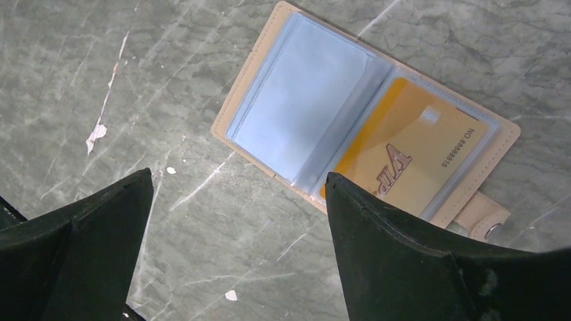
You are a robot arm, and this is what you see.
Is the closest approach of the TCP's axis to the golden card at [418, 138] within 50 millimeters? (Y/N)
N

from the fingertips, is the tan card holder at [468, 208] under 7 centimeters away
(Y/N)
N

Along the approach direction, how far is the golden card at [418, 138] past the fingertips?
Approximately 0.043 meters.

